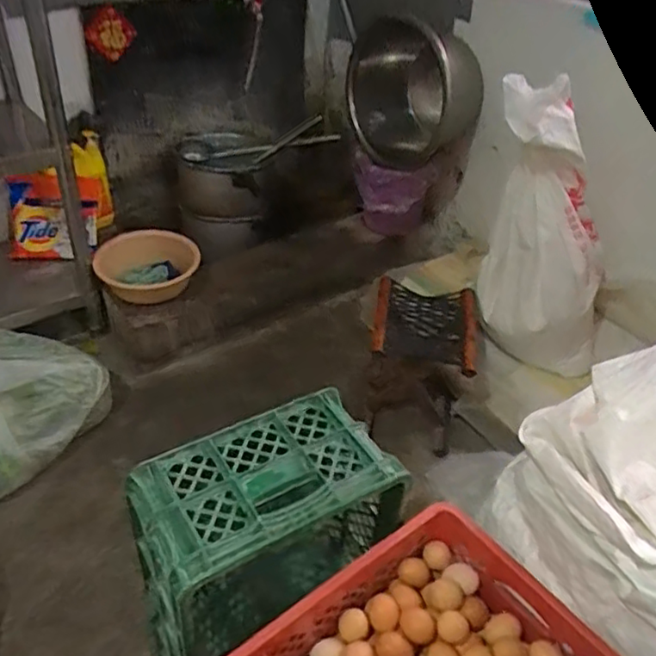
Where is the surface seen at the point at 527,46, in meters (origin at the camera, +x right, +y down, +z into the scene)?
(0.570, -0.806, 1.783)

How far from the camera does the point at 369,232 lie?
2108 millimetres

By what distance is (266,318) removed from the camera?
6.728 ft

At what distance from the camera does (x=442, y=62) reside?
6.131 ft

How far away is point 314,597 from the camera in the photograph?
30.59 inches

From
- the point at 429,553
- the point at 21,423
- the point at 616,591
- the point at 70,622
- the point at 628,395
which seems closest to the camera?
the point at 616,591

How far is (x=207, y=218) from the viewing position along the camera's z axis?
6.620ft

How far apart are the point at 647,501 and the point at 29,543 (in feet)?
4.079

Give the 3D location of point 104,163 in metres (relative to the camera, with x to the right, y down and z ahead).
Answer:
(-0.753, -0.555, 2.101)

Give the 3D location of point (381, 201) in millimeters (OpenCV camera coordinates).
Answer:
(174, -411, 2018)

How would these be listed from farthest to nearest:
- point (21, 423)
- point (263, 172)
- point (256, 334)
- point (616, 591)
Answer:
point (263, 172) > point (256, 334) > point (21, 423) > point (616, 591)

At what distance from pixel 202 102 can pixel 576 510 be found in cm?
189.8

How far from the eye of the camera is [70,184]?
168.8 cm

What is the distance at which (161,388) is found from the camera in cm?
181.3

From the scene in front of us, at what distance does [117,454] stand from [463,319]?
0.960 metres

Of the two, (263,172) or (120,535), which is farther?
(263,172)

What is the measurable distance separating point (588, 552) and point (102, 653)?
977mm

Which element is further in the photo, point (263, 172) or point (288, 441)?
point (263, 172)

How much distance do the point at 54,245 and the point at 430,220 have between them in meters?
1.262

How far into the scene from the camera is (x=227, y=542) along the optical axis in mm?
711

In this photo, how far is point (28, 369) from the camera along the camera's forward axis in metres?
1.497

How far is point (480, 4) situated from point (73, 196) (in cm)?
131.3

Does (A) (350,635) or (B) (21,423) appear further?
(B) (21,423)
